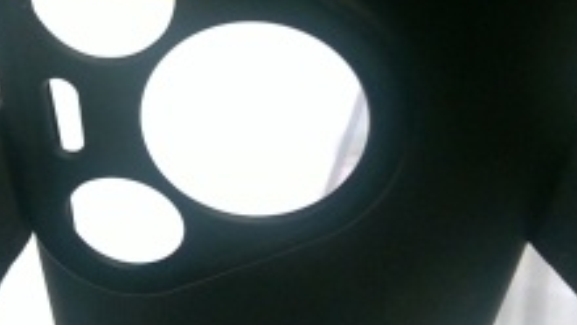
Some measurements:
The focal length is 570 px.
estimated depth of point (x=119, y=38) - 40.5 centimeters
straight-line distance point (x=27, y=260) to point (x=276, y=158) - 15.0 centimeters
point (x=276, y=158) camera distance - 33.2 centimeters
